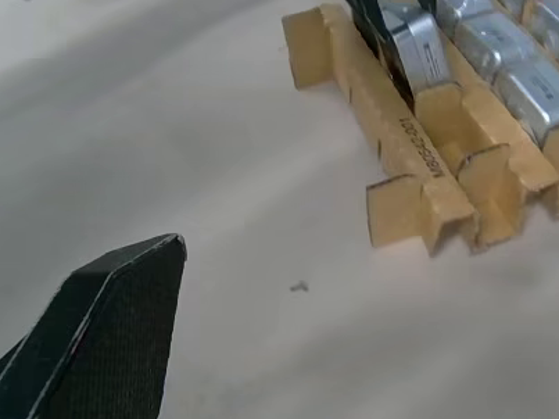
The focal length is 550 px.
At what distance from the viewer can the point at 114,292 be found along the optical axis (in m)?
0.07

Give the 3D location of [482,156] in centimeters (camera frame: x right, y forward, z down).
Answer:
(9.2, 24.2, -2.4)

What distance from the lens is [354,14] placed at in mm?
319

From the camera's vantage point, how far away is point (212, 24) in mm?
417

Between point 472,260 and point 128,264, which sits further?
point 472,260

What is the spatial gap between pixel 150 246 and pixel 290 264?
7.49 inches

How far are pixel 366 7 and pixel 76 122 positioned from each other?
0.21m

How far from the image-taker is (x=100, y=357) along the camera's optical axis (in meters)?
0.07

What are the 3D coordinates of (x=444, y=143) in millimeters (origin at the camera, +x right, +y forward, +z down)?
(89, 288, -35)

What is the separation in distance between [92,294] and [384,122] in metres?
0.23

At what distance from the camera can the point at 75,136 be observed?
366 mm

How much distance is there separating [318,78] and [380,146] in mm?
84

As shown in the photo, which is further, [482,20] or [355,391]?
[482,20]

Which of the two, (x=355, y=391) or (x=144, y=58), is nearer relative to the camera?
(x=355, y=391)

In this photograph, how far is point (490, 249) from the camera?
26.5 centimetres

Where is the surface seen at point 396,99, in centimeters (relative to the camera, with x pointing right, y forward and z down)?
(6.3, 29.0, -5.9)

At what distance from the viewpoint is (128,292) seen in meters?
0.08

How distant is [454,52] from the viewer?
0.30m

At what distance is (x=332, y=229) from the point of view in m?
0.29

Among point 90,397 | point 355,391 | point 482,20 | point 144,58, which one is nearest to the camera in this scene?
point 90,397

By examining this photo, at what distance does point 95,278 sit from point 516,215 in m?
0.22

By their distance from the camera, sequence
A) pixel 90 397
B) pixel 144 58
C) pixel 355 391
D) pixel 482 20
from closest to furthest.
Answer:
pixel 90 397 → pixel 355 391 → pixel 482 20 → pixel 144 58

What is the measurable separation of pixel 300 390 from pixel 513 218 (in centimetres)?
12.6
